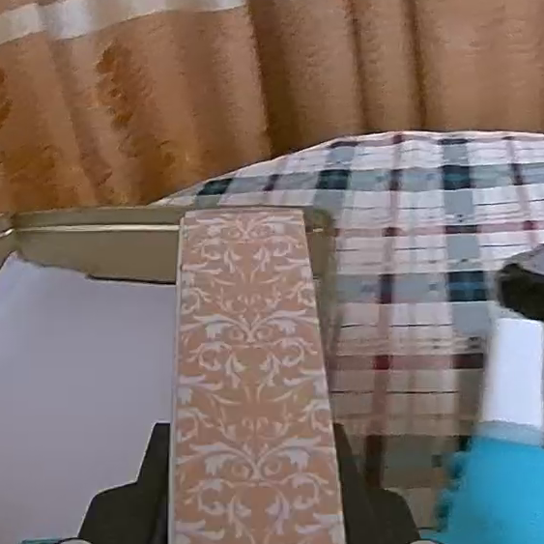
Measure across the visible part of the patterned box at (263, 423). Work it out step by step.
True span ~ 2.5 cm
Opposite edges: (172, 423), (333, 423)
Apparent span = 333 - 172 = 161 px
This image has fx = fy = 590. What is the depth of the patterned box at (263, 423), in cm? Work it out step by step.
Depth = focal length * true span / apparent span = 590 * 2.5 / 161 = 9.2 cm
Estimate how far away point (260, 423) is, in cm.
8.8
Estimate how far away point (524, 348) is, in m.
0.192
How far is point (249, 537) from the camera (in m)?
0.076
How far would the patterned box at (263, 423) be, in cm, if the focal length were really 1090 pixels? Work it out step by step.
Depth = focal length * true span / apparent span = 1090 * 2.5 / 161 = 16.9 cm
